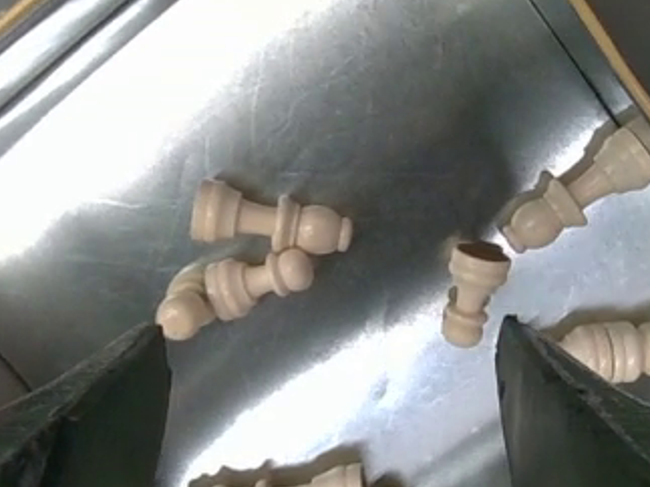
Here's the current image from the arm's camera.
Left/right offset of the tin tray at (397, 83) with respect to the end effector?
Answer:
1.6 cm to the right
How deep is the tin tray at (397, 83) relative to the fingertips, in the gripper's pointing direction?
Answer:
approx. 8.9 cm
